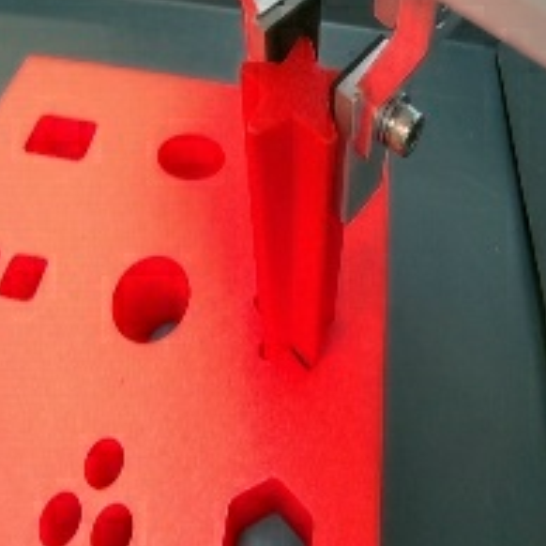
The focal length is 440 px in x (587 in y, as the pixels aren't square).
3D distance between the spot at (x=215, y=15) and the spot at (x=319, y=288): 30.3 centimetres
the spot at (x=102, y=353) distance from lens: 19.6 centimetres
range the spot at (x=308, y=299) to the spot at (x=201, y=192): 9.9 centimetres
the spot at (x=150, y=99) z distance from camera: 26.3 centimetres
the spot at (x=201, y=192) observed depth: 23.4 centimetres
